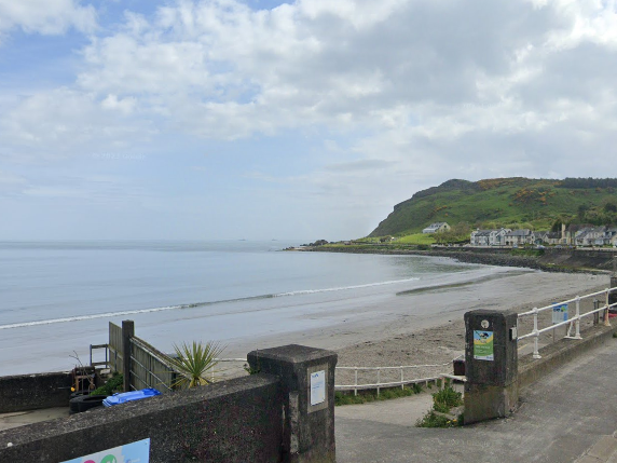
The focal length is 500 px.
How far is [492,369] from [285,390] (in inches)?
123

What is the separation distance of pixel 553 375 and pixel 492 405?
7.04 feet

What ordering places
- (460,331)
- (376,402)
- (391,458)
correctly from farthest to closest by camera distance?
(460,331) > (376,402) > (391,458)

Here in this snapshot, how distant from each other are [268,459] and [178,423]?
0.98m

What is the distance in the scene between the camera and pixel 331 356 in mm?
4514

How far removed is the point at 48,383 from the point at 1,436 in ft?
37.4

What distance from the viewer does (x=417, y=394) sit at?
1305 centimetres

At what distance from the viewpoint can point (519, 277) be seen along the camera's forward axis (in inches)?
2437

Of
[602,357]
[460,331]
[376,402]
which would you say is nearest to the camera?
[602,357]

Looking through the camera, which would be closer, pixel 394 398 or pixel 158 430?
pixel 158 430

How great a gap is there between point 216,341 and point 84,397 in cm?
1564

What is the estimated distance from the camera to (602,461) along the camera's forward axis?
4.73 meters

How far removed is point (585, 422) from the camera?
5732 millimetres

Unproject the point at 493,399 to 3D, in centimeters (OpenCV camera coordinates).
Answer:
(231, 211, 608)

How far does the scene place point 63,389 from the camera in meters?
13.2

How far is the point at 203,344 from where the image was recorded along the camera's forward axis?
25.1 m

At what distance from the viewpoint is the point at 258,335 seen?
1117 inches

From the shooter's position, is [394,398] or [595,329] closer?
[595,329]

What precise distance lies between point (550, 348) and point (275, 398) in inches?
247

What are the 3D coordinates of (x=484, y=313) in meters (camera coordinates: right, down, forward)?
(2.28, 1.06, 6.28)

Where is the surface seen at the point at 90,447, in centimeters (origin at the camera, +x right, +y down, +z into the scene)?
(-137, 136, 323)

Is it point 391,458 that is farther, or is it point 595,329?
point 595,329

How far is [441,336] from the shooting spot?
24306 mm
